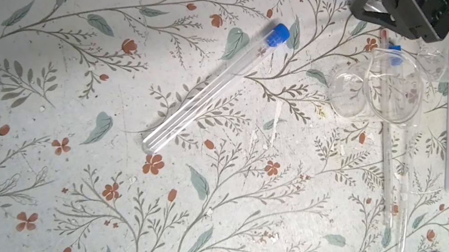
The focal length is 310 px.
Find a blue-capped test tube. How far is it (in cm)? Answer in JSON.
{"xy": [263, 47], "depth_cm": 29.4}
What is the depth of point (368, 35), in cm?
33.5
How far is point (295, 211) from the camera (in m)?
0.295
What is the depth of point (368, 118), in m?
0.328
